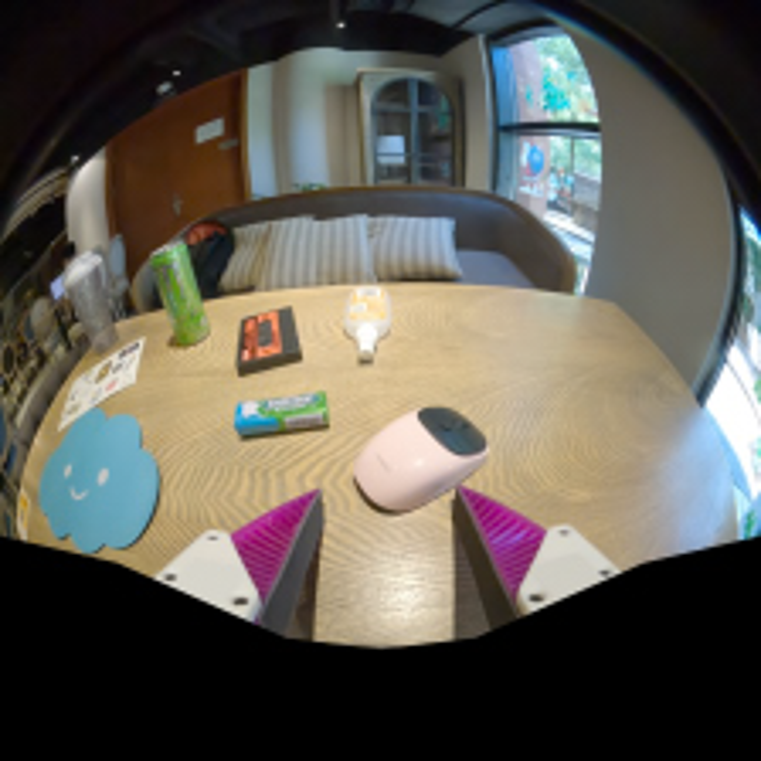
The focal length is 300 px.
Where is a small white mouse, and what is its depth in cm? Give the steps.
Location: (422, 456)
Edge pixels: (394, 421), (441, 492)
Size in the image = sqrt((441 - 394)^2 + (492 - 421)^2) = 85 px
True size ≈ 6.1 cm
Depth = focal length * true size / size in the image = 300 * 6.1 / 85 = 21.5 cm
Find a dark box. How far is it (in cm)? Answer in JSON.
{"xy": [266, 338], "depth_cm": 34.1}
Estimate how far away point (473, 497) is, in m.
0.137
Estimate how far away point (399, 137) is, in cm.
175.7
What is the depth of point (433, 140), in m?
1.948
